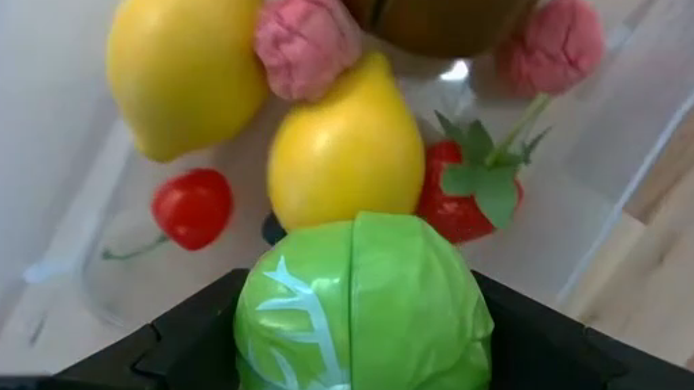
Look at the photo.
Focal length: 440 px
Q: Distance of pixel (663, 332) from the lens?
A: About 0.161 m.
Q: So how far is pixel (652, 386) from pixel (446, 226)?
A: About 0.073 m.
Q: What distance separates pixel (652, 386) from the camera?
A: About 0.058 m.
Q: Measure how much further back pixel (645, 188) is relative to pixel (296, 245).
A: About 0.068 m.
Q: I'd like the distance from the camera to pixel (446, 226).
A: About 0.128 m.
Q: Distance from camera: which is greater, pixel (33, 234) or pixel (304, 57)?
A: Pixel (33, 234).
